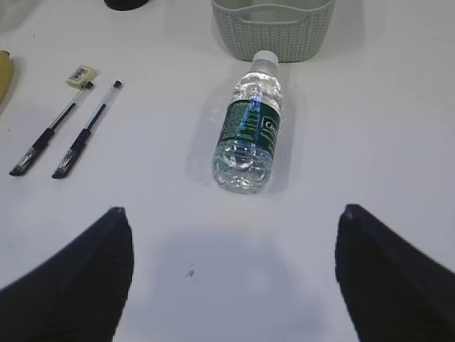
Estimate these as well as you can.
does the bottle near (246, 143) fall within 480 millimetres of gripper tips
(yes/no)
yes
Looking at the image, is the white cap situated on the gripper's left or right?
right
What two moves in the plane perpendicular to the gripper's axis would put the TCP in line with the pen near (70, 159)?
180 millimetres left / 137 millimetres down
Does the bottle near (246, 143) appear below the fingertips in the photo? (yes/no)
no
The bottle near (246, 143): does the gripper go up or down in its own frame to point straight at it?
down
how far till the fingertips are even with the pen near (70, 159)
304 millimetres
